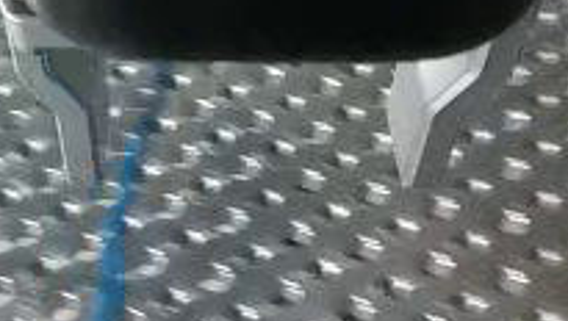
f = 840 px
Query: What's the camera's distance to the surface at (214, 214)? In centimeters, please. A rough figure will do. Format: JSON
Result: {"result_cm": 26}
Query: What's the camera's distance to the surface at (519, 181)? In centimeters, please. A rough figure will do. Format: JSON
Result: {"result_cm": 27}
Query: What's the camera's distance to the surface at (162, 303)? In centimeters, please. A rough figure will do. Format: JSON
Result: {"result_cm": 24}
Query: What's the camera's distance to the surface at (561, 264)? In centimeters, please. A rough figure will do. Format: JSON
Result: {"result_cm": 25}
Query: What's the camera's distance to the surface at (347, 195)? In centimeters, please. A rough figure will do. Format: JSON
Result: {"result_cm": 26}
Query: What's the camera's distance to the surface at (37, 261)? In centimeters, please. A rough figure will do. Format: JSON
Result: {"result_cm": 25}
